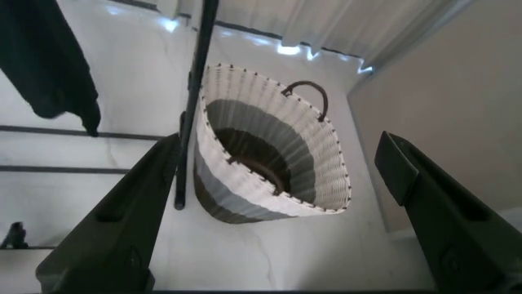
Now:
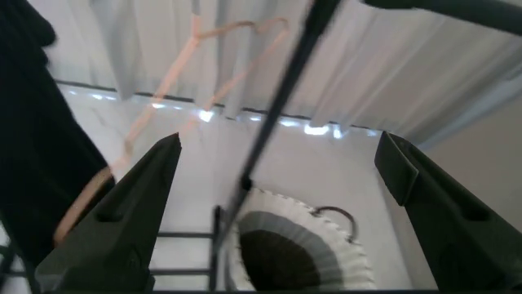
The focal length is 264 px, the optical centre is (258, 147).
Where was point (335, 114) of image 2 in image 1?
[306, 34]
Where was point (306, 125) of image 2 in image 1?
[278, 44]
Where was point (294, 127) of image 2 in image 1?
[266, 46]
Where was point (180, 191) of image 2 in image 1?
[144, 98]
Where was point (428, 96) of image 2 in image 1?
[399, 14]
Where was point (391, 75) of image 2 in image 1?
out of view
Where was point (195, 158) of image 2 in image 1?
[159, 67]
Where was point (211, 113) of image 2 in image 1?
[176, 23]
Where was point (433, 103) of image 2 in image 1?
[403, 22]
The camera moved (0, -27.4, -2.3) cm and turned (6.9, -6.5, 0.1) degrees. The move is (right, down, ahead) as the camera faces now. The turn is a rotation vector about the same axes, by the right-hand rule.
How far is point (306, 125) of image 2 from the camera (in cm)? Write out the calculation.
Match in image 1: (278, 44)
Lens distortion: small
With the camera's turn undone = (278, 44) rotated by (-6.9, 6.5, -0.1) degrees = (307, 78)
Disparity in y = 78 − 125 = -47 px
Pixels from centre = 78 − 147 = -69 px
Depth = (focal length × move down − pixels from centre × move ahead) / disparity = (264 × (-27.4) − (-69) × (-2.3)) / (-47) = (-7233.6 − 158.7) / (-47) = -7392.3 / (-47) = 157.3 cm
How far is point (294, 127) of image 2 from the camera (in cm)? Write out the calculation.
Match in image 1: (266, 46)
Lens distortion: small
With the camera's turn undone = (266, 46) rotated by (-6.9, 6.5, -0.1) degrees = (295, 80)
Disparity in y = 80 − 127 = -47 px
Pixels from centre = 80 − 147 = -67 px
Depth = (focal length × move down − pixels from centre × move ahead) / disparity = (264 × (-27.4) − (-67) × (-2.3)) / (-47) = (-7233.6 − 154.1) / (-47) = -7387.7 / (-47) = 157.2 cm
